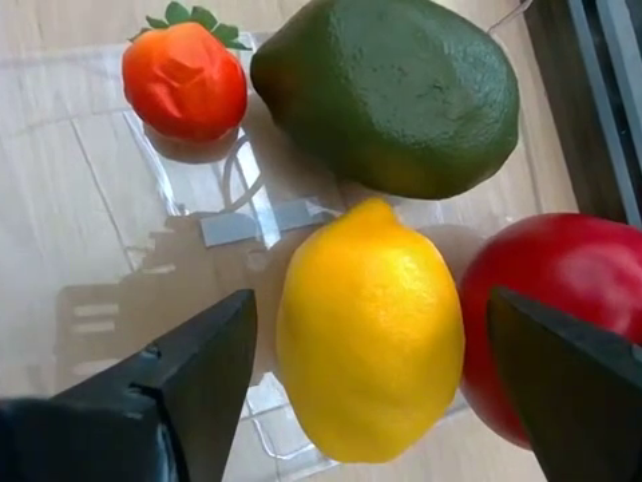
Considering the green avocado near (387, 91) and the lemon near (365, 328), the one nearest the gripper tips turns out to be the lemon.
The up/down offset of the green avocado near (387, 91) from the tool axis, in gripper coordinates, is 2.1 inches up.
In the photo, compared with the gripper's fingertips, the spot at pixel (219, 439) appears lower.
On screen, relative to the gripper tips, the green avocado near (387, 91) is higher.
